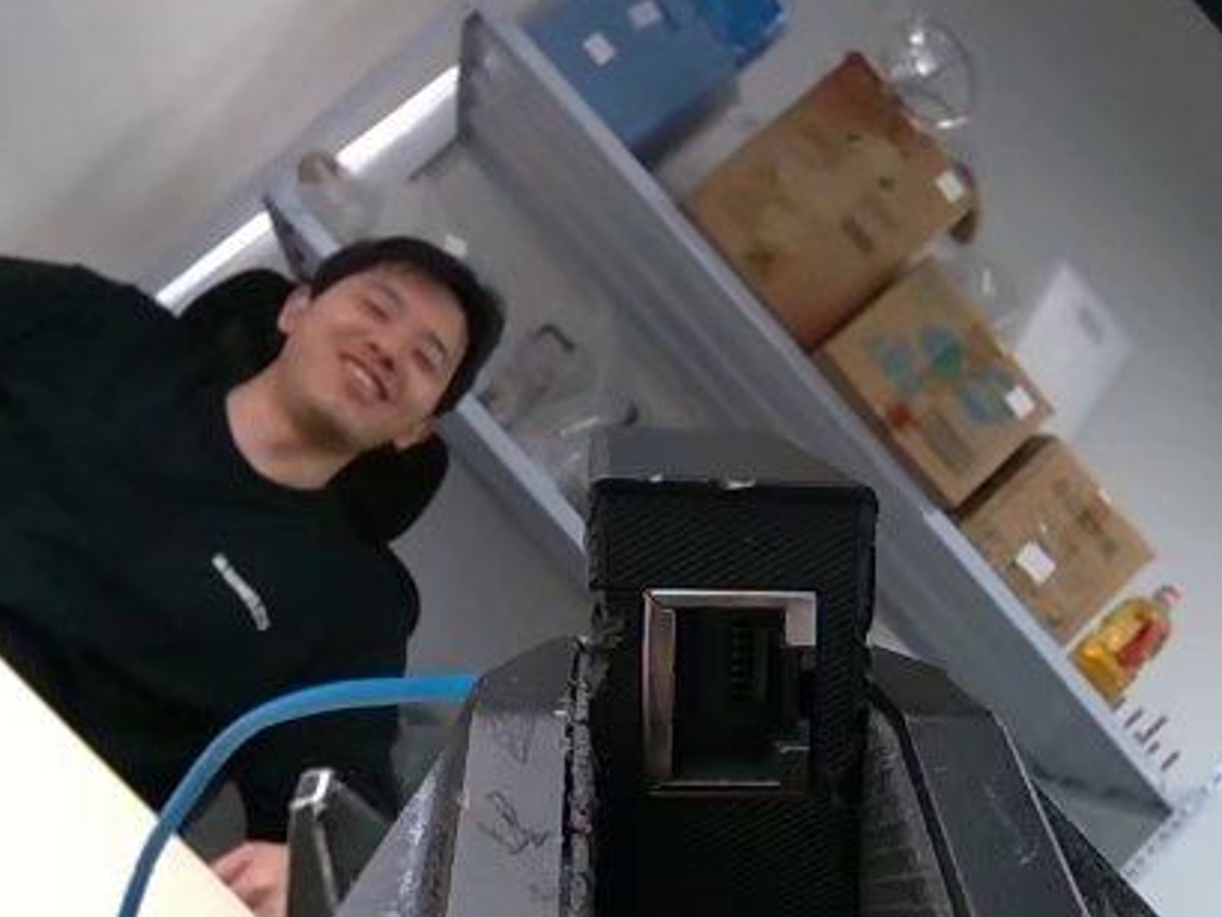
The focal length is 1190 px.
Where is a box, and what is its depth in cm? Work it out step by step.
Location: (924, 365)
Opposite edges: (873, 306), (1006, 460)
Size in the image = √((1006 − 873)² + (460 − 306)²) = 203 px
Physical size ≈ 25.0 cm
Distance = focal length × physical size / size in the image = 1190 × 25.0 / 203 = 146.6 cm
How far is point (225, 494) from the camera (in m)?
0.951
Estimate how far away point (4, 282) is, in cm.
93.0
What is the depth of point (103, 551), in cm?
90.5
